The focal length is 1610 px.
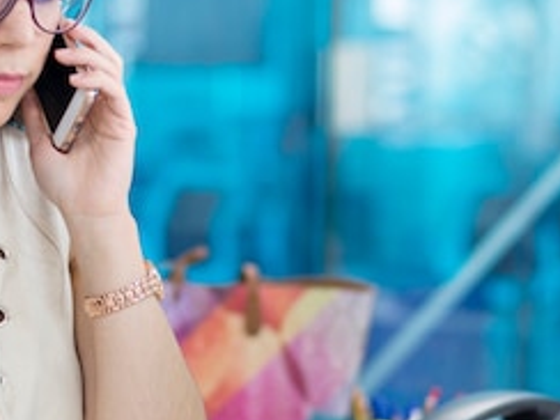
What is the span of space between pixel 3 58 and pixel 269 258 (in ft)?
8.23

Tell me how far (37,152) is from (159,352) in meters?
0.25

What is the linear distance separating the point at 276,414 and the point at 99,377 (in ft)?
3.64

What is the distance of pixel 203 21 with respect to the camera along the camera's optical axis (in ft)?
12.6

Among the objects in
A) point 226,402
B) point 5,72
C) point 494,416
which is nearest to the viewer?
point 5,72

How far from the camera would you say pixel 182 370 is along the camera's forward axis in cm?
166

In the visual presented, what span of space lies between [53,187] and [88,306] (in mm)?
138

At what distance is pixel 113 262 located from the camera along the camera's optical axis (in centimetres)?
163

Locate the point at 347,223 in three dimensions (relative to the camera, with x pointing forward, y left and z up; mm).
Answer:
(4039, -170, -35)

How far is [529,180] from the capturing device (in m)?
3.62

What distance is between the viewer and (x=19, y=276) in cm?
161

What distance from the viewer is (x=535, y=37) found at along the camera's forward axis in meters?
3.61

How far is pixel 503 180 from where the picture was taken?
3.67 m

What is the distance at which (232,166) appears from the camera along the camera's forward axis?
3.89 m

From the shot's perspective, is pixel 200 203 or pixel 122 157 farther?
pixel 200 203

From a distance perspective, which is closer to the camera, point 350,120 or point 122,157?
point 122,157

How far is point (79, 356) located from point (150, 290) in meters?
0.11

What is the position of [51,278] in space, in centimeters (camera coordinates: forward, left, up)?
(164, 23, -7)

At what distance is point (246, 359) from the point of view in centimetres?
271

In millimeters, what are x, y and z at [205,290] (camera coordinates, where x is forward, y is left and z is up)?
(2731, 127, -137)

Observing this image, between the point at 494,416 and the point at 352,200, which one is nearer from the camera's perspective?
the point at 494,416

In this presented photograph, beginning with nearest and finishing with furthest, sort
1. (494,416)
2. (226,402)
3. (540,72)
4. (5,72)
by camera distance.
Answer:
(5,72) → (494,416) → (226,402) → (540,72)

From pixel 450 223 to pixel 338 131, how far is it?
0.43m
